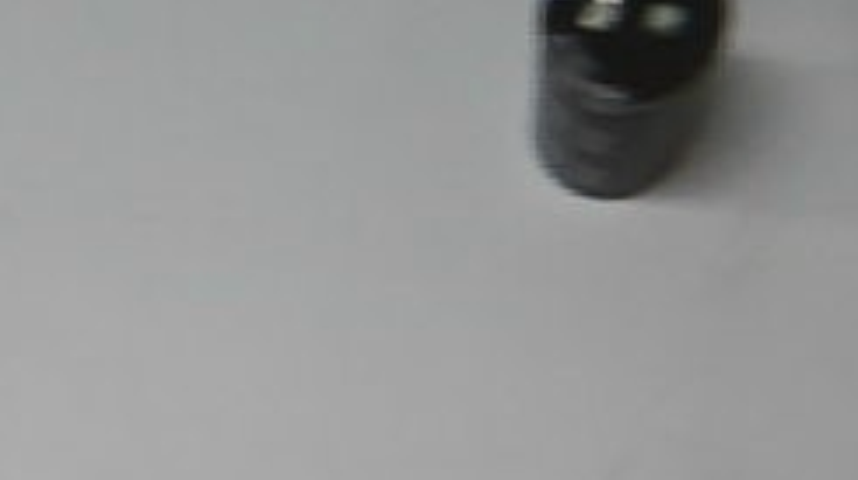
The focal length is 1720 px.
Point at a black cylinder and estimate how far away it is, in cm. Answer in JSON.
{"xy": [632, 22], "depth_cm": 27.5}
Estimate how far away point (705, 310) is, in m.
0.313
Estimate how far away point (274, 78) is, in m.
0.332
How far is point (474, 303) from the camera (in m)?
0.318
